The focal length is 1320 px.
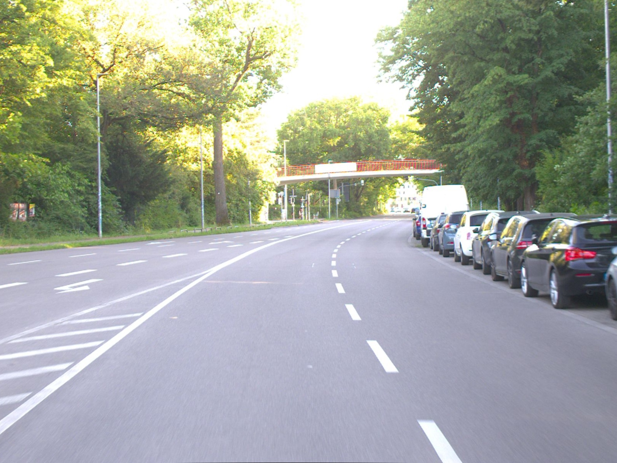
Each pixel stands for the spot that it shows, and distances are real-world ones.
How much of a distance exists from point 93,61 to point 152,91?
6.86m

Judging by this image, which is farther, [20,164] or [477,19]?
[477,19]

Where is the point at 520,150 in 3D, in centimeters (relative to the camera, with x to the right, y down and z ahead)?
(923, -351, 5778)

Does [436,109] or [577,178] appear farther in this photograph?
[436,109]

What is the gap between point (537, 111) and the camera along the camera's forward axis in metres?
58.2

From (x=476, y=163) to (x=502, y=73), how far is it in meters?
9.79

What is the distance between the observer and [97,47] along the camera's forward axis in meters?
71.7

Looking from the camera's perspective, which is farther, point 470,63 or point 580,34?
point 470,63

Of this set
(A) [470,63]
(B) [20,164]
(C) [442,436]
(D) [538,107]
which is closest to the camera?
(C) [442,436]

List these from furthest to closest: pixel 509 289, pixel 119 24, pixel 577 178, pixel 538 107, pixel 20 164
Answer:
pixel 119 24, pixel 538 107, pixel 20 164, pixel 577 178, pixel 509 289

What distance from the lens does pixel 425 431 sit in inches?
372

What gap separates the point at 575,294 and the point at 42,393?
1100 centimetres

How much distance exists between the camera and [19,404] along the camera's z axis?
10780 mm

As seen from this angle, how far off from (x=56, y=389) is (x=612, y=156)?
32410 millimetres

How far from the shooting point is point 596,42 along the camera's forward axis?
218 feet

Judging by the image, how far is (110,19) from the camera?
231 ft

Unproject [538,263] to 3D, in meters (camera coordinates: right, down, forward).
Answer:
(4.15, 0.57, 23.95)

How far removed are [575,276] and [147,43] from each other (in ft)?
171

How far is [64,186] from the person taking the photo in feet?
208

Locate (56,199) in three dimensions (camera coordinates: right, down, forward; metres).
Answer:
(-12.32, -1.55, 64.26)

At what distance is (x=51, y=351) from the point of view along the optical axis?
580 inches

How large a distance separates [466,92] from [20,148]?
24764 millimetres

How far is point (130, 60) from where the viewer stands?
72372mm
